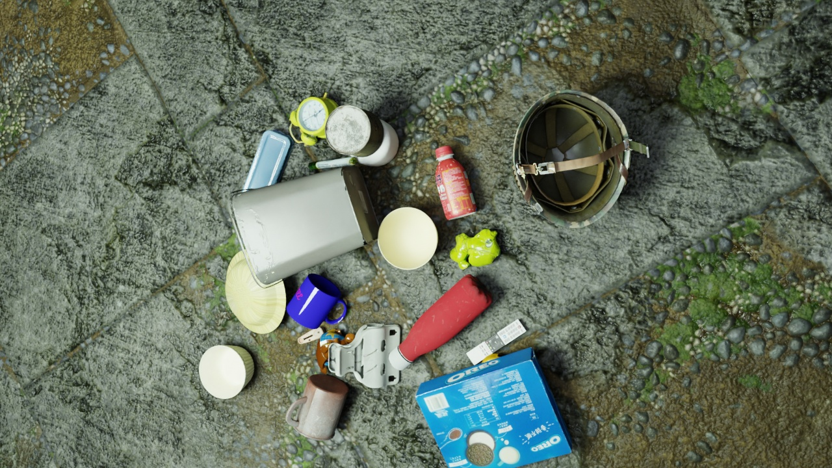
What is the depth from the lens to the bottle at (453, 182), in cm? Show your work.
Opposite edges: (442, 146), (462, 217)
True size parallel to the image plane ≈ 14.1 cm
Size in pixels = √((462 − 442)² + (217 − 146)²) = 74 px
Focal length ≈ 600 px
Depth = focal length × true size / size in pixels = 600 × 14.1 / 74 = 114.3 cm
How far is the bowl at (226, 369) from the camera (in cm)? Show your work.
Opposite edges: (198, 370), (254, 370)
True size parallel to the image plane ≈ 12.2 cm
Size in pixels = 254 − 198 = 56 px
Depth = focal length × true size / size in pixels = 600 × 12.2 / 56 = 130.7 cm
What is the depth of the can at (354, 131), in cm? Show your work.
Opposite edges: (325, 131), (383, 131)
True size parallel to the image plane ≈ 10.9 cm
Size in pixels = 383 − 325 = 58 px
Depth = focal length × true size / size in pixels = 600 × 10.9 / 58 = 112.8 cm
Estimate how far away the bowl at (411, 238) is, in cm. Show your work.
Opposite edges: (407, 207), (407, 270)
True size parallel to the image plane ≈ 12.3 cm
Size in pixels = 270 − 207 = 63 px
Depth = focal length × true size / size in pixels = 600 × 12.3 / 63 = 117.1 cm
